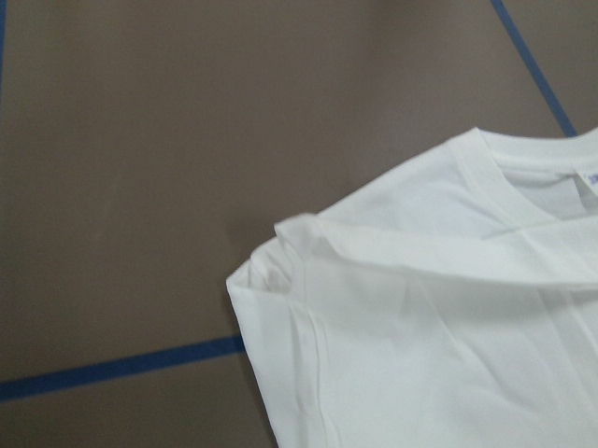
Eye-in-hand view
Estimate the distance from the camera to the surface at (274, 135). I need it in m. 0.301 meters
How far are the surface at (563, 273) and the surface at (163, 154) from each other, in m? 0.265 meters
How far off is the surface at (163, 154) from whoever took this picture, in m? 0.290 meters
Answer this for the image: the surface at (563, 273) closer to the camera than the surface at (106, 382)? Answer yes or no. no
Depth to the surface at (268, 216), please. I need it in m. 0.276 meters
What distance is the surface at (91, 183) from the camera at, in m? 0.277 meters
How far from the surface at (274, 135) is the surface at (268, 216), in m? 0.062 meters
